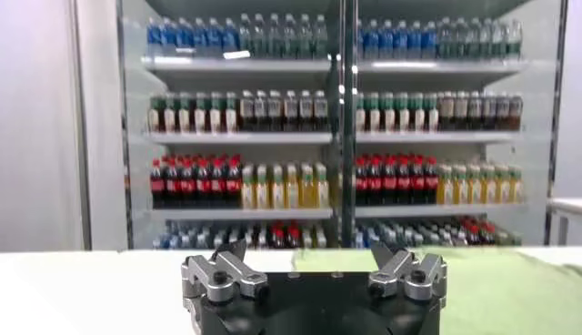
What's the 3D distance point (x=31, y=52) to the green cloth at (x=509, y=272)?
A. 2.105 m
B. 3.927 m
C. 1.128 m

A

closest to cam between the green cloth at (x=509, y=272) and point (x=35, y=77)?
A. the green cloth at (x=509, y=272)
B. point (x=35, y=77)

A

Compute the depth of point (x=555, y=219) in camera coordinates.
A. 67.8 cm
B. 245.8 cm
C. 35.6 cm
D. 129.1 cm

D

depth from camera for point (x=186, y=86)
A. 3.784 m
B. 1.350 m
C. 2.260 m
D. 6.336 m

B

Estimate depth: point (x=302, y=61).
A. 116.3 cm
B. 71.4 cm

A

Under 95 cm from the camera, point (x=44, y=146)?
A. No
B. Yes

A

